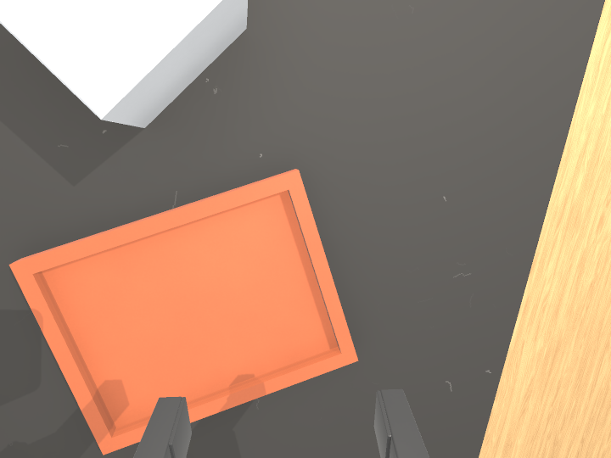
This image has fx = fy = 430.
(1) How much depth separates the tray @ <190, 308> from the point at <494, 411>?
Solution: 104.9 cm.
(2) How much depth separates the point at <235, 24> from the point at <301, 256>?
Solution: 4.3 cm.
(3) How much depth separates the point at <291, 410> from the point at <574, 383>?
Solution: 105.1 cm.
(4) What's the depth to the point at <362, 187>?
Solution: 20.8 cm.
